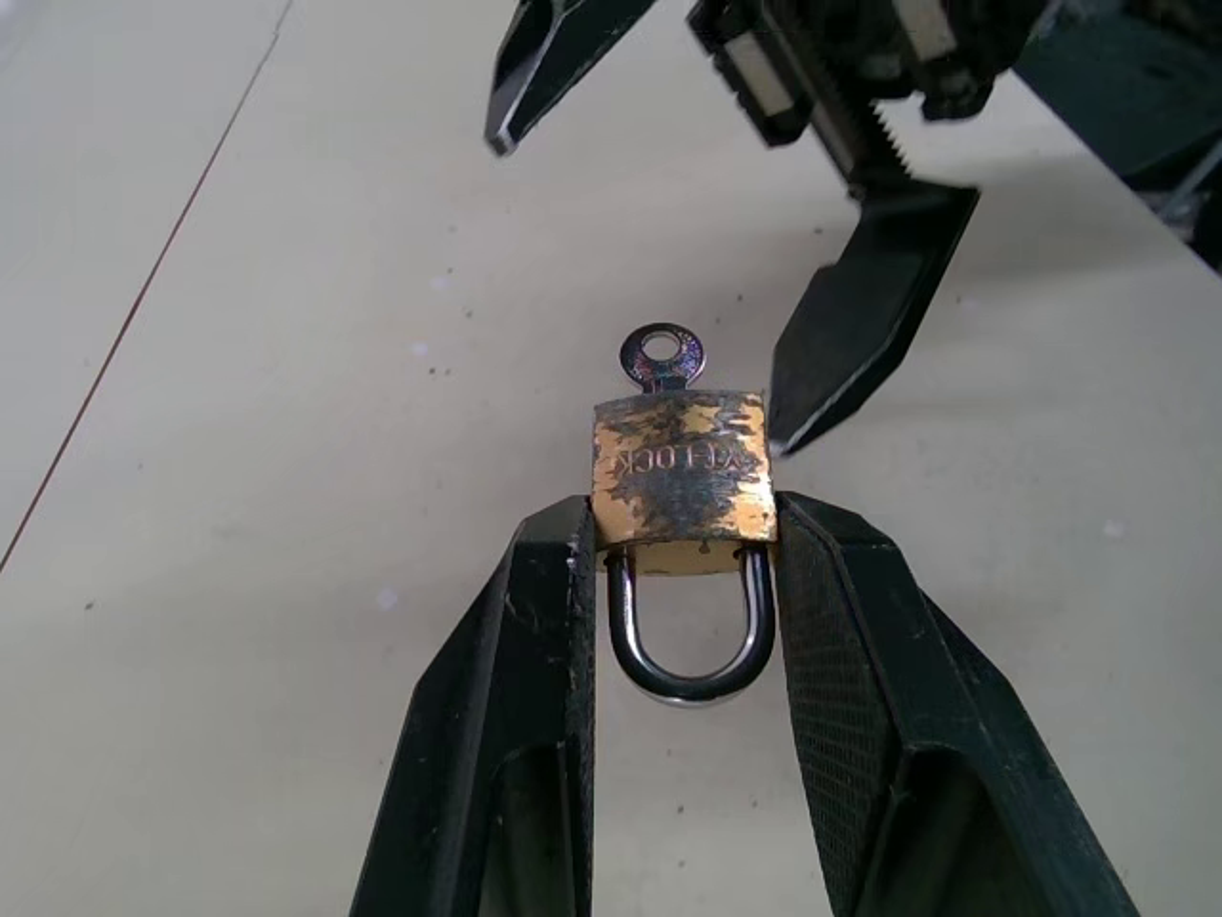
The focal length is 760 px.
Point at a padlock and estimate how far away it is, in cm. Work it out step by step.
Pixel: (684, 507)
Edges: (596, 522), (774, 503)
Span in the image = sqrt((774 - 596)^2 + (522 - 503)^2) = 179 px
Physical span ≈ 2.3 cm
Depth = focal length * physical span / span in the image = 760 * 2.3 / 179 = 9.8 cm
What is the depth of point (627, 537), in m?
0.094
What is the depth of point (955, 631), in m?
0.068
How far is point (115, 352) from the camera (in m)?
0.237
